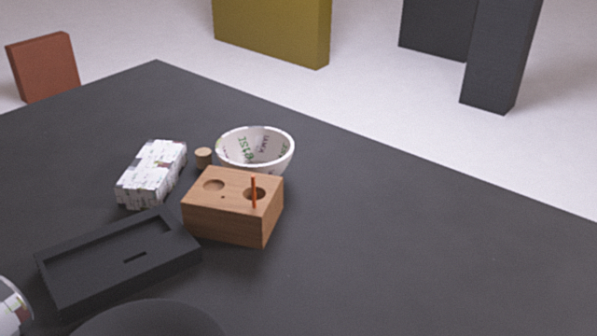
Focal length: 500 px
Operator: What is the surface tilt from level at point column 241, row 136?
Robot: About 75°
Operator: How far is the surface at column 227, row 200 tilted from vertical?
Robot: About 88°
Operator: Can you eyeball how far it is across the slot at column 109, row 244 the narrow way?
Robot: About 1.4 inches
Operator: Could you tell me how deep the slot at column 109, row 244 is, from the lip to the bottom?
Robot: About 0.3 inches
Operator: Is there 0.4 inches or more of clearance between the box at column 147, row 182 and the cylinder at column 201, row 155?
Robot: Yep
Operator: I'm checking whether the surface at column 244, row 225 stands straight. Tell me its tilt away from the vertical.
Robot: About 0°
